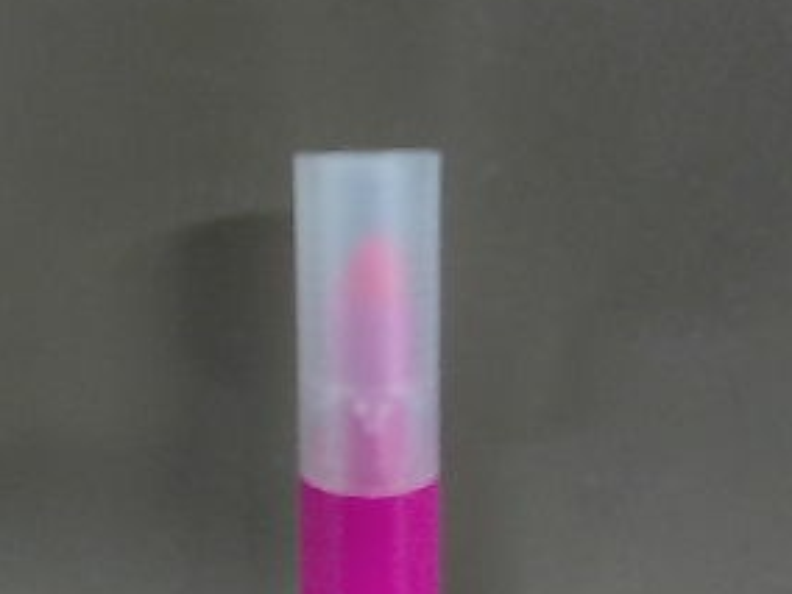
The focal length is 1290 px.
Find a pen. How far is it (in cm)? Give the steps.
Location: (366, 204)
Endpoints: (302, 578), (436, 578)
Apparent size = 436 − 302 = 134 px
Actual size ≈ 1.4 cm
Depth = focal length × actual size / apparent size = 1290 × 1.4 / 134 = 13.5 cm
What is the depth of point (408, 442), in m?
0.136
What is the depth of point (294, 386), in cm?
16.7
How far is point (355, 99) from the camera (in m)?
0.158
